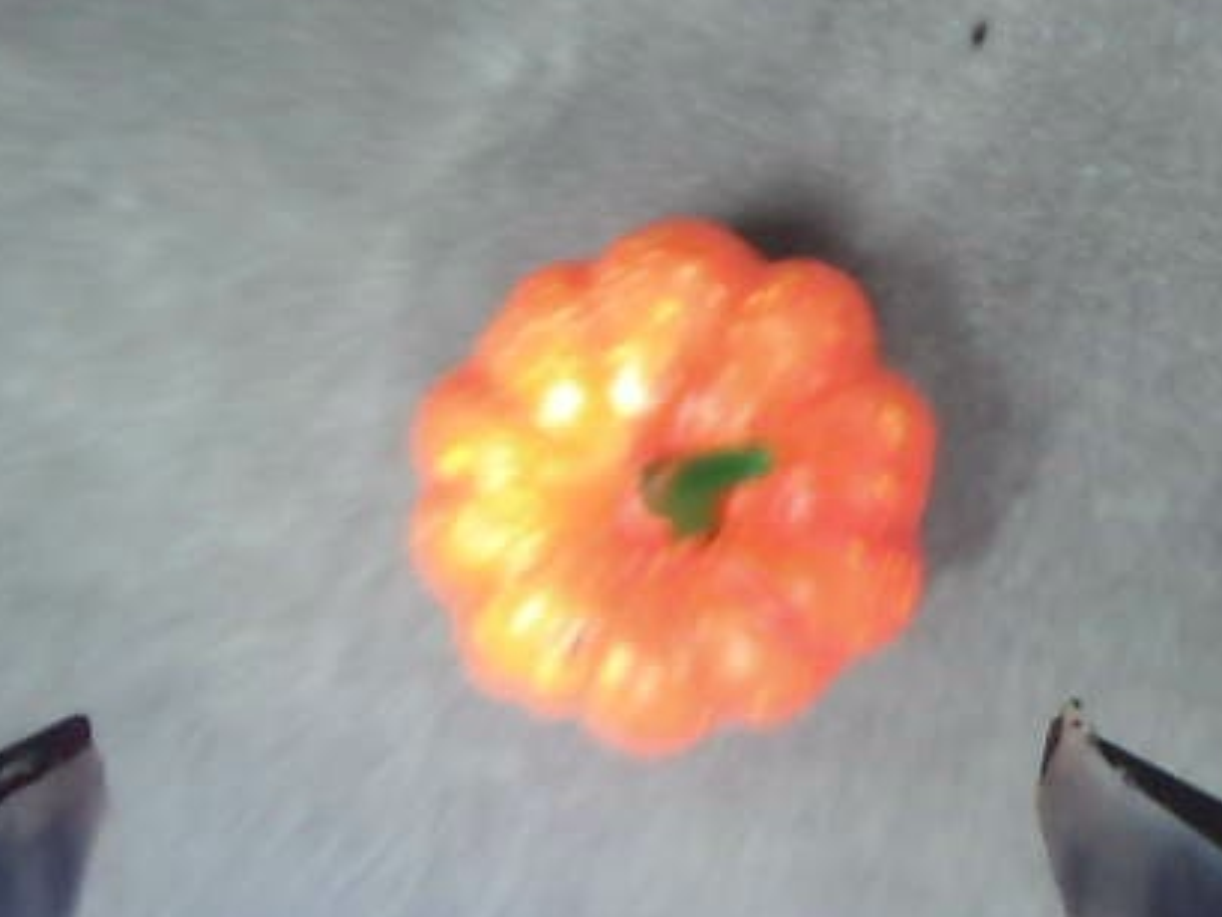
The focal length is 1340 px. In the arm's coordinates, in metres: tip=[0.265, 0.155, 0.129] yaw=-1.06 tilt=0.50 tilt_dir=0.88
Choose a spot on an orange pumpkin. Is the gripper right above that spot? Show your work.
Orange pumpkin: pixel (676, 455)
Going straight down, the gripper lands at: (663, 710)
Error right in the image ≈ 0.003 m
Error up in the image ≈ 0.037 m
Image right, in the arm's axes = (cos(yaw), sin(yaw)) = (cos(-1.06), sin(-1.06)) = (0.489, -0.872)
Image up, in the arm's axes = (-sin(yaw), cos(yaw)) = (0.872, 0.489)
Move = error right × image right + error up × image up = 0.003 × (0.489, -0.872) + 0.037 × (0.872, 0.489) = (0.034, 0.015) m
New position = tip + move = (0.265, 0.155) + (0.034, 0.015) = (0.299, 0.170) m
Length of the move = √(0.034² + 0.015²) = 0.037 m
Lined up (within 0.02 m)? 0.037 ≥ 0.02, so no
